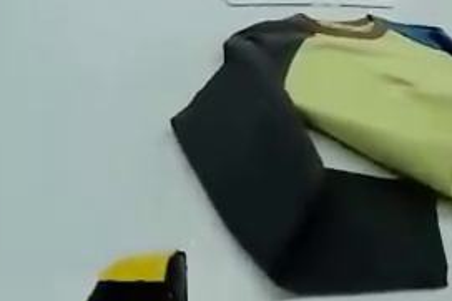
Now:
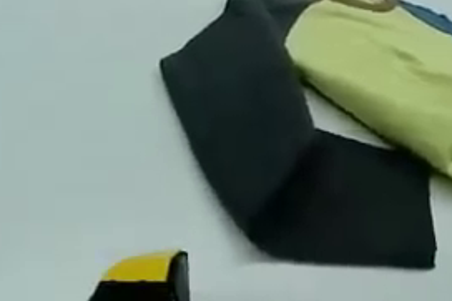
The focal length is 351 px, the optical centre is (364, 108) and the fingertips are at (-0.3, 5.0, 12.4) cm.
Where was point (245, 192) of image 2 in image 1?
[261, 234]
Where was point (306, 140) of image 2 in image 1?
[316, 180]
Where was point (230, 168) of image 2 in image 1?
[246, 215]
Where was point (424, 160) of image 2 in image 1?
[428, 185]
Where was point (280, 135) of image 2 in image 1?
[291, 178]
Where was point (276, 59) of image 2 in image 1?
[279, 104]
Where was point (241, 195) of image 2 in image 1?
[257, 237]
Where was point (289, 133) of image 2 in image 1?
[300, 176]
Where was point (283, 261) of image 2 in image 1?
[301, 296]
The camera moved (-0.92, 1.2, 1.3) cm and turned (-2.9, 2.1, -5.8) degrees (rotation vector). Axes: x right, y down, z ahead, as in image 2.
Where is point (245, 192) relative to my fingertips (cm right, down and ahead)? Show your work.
Match in image 1: (261, 234)
Lens distortion: too large to triangulate
Depth ≈ 16.0 cm
Right of the camera ≈ -5.7 cm
Down from the camera ≈ 4.1 cm
From the fingertips = (right, down, depth) - fingertips = (-5.7, 4.1, 16.0) - (-0.3, 5.0, 12.4) = (-5.4, -0.9, 3.6) cm
If I closed now, would that point be between the fingertips? no
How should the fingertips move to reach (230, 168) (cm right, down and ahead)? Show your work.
Match in image 1: (246, 215)
Lens distortion: too large to triangulate
Depth ≈ 16.8 cm
Right of the camera ≈ -6.8 cm
Down from the camera ≈ 3.1 cm
From the fingertips = (right, down, depth) - fingertips = (-6.8, 3.1, 16.8) - (-0.3, 5.0, 12.4) = (-6.5, -1.9, 4.4) cm
If I closed now, would that point be between the fingertips? no
